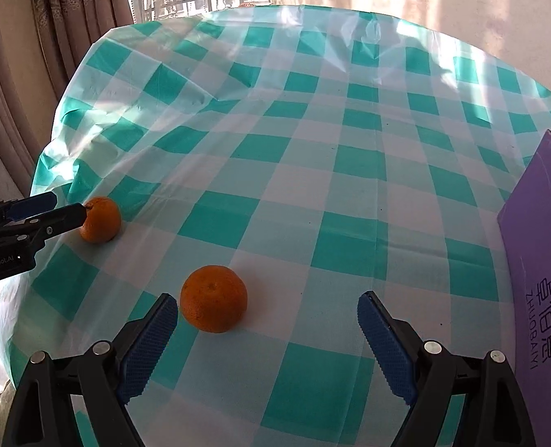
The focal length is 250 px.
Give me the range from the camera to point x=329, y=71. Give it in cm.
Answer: roughly 41.4 cm
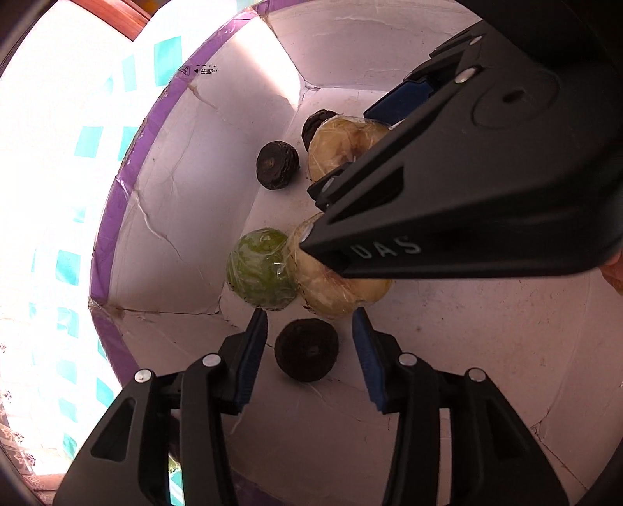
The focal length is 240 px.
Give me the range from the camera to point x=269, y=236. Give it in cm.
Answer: roughly 15.5 cm
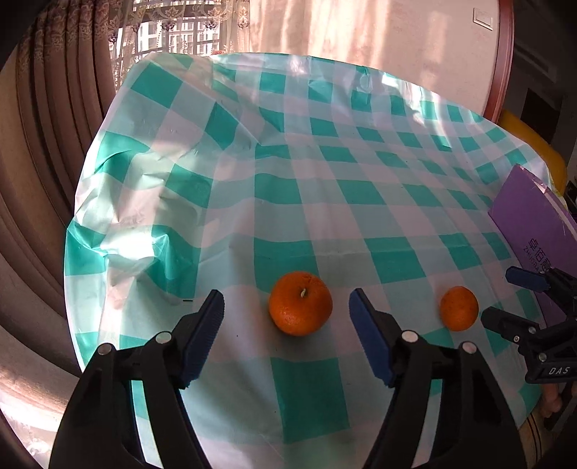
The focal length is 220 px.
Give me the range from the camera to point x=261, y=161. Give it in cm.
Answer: roughly 31.3 cm
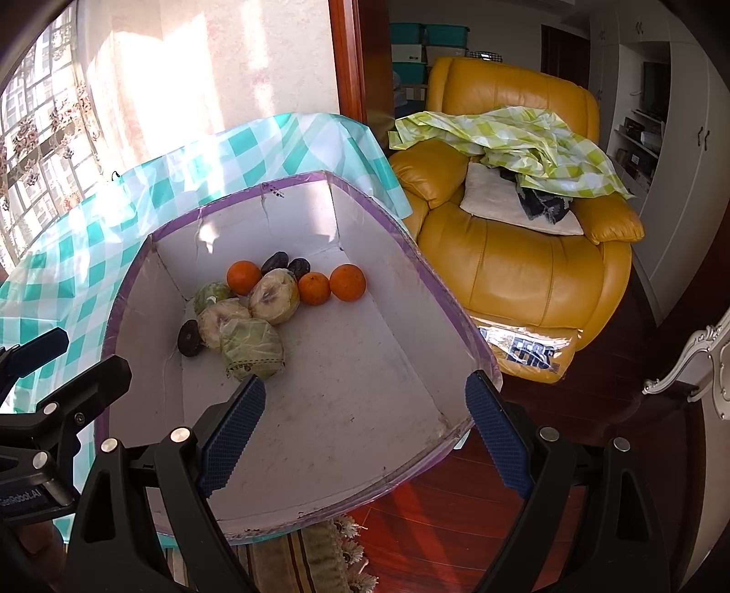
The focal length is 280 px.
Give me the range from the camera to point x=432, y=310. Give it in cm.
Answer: roughly 18.4 cm
